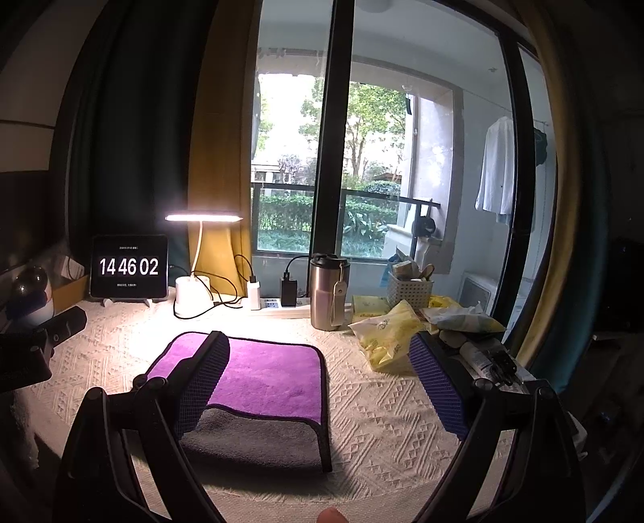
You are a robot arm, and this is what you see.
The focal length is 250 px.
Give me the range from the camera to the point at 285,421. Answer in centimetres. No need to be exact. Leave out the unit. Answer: 28
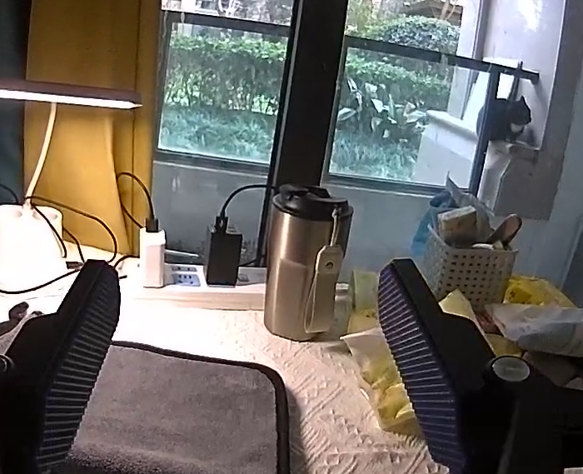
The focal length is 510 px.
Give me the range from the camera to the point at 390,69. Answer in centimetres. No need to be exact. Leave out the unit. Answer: 233
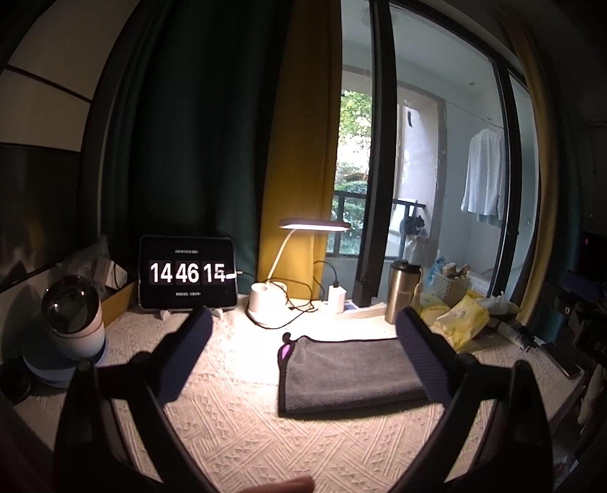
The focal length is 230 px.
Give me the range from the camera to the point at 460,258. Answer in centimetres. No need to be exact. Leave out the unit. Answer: 227
